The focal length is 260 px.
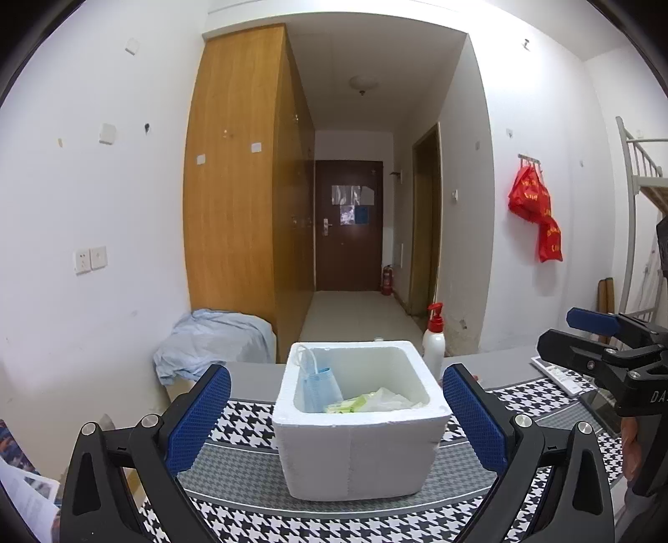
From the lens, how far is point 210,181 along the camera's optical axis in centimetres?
128.2

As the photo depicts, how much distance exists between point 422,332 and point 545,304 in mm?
1355

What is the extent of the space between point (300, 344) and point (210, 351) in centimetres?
94.1

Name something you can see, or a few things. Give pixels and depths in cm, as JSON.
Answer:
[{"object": "foam box", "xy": [355, 450], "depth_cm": 22.1}]

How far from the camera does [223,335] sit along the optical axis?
124.5 cm

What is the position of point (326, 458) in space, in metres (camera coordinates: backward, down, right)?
(-0.223, 0.172, -0.010)

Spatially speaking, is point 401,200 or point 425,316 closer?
point 425,316

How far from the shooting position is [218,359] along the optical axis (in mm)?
1056

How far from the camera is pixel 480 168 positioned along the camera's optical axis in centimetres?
129.8

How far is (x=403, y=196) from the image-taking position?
124.50 inches

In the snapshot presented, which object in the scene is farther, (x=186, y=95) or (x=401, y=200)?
(x=401, y=200)

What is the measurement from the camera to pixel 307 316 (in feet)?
9.732

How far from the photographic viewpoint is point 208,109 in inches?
45.27

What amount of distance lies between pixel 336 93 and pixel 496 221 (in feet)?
7.207

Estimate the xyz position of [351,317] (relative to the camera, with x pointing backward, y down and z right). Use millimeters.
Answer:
(-2973, 309, 180)

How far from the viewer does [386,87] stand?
198.7 centimetres

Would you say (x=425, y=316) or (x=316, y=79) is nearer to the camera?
(x=316, y=79)

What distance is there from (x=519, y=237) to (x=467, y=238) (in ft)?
1.312
